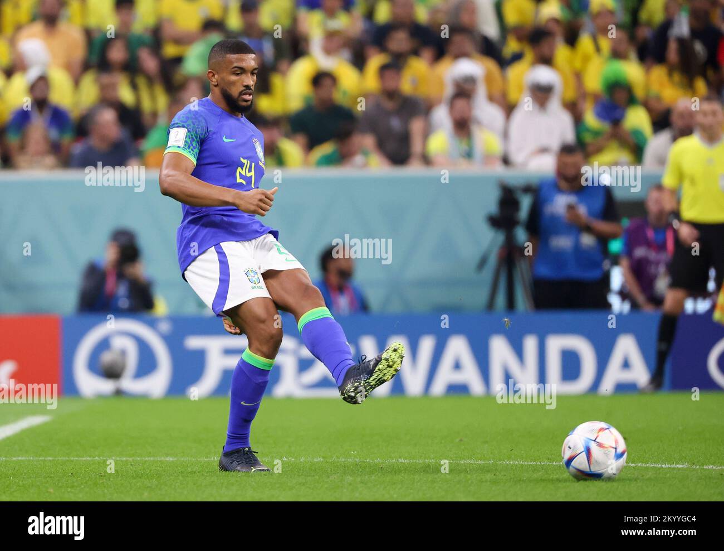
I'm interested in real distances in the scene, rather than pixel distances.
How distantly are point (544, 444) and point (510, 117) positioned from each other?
682 cm

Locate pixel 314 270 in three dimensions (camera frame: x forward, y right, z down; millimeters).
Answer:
(13125, -535, -59)

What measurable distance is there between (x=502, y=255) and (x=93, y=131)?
16.2 feet

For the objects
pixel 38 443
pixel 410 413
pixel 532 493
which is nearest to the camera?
pixel 532 493

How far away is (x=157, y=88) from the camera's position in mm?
14641

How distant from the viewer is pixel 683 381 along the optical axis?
12.5m

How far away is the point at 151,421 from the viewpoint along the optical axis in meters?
9.84

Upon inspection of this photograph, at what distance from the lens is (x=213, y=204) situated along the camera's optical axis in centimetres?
612

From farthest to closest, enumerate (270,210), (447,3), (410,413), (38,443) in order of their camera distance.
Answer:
(447,3), (270,210), (410,413), (38,443)

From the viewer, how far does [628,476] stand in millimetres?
6254

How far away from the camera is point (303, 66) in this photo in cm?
1438

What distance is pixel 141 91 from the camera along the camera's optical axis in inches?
574

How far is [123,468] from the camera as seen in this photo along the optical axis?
6738 mm

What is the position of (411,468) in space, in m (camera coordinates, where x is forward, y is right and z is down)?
(6.69, 0.29, 1.10)

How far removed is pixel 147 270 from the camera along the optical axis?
13398mm

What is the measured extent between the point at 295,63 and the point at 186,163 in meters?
8.51

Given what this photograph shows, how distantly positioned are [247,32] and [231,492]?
32.7 ft

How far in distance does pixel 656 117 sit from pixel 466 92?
8.23 ft

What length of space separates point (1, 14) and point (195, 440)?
9.46 m

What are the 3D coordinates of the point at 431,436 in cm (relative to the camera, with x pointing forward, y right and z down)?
(854, 51, 118)

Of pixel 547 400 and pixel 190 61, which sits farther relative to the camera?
pixel 190 61

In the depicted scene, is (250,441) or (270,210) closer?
(250,441)

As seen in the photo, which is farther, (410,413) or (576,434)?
(410,413)
